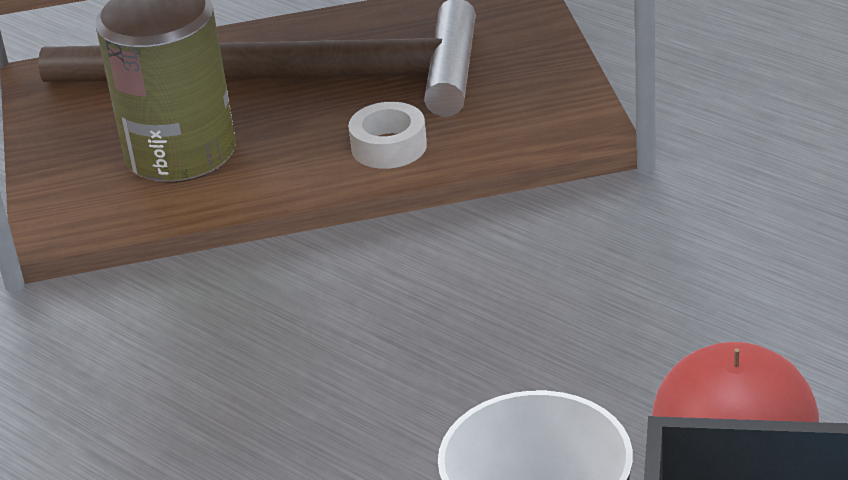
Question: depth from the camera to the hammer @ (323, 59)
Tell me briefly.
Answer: Somewhere near 128.0 cm.

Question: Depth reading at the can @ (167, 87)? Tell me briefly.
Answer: Somewhere near 116.2 cm.

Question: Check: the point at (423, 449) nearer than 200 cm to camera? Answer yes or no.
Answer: yes

